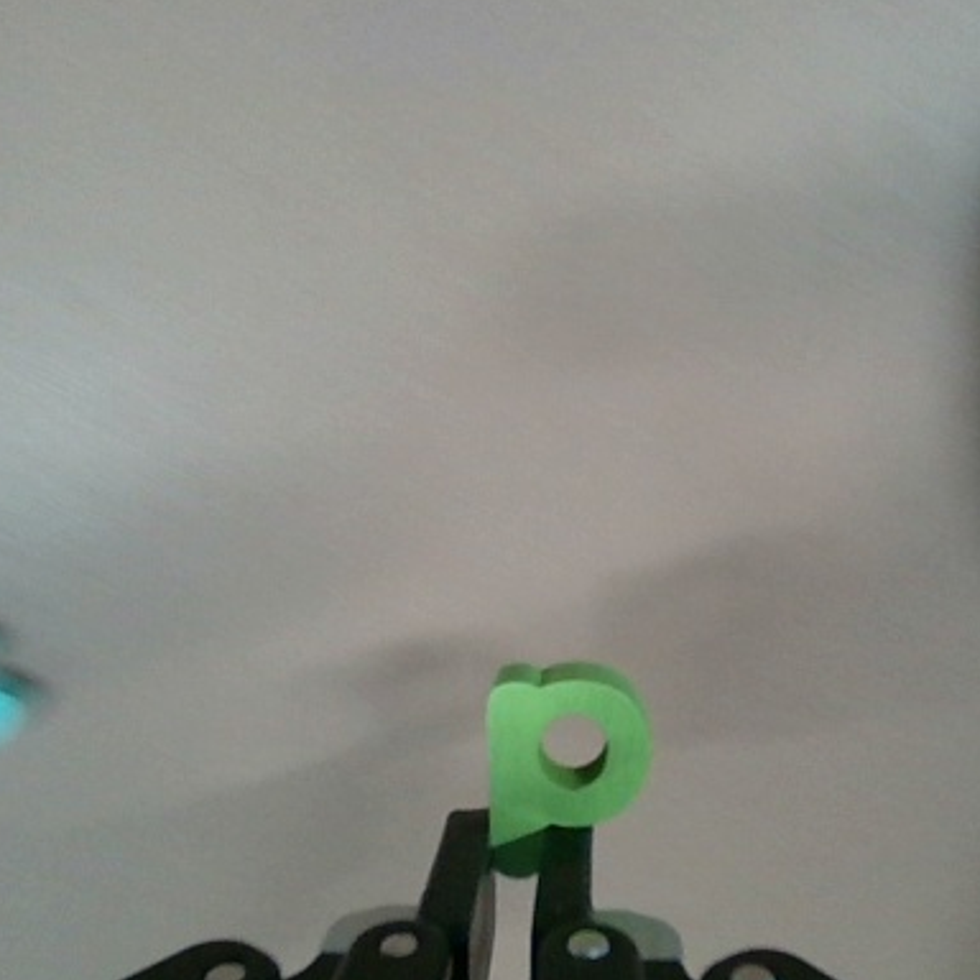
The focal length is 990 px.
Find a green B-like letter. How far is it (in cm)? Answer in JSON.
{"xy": [539, 794], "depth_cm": 14.8}
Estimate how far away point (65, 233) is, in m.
0.191
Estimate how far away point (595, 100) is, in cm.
19.2
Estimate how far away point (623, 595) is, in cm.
21.0
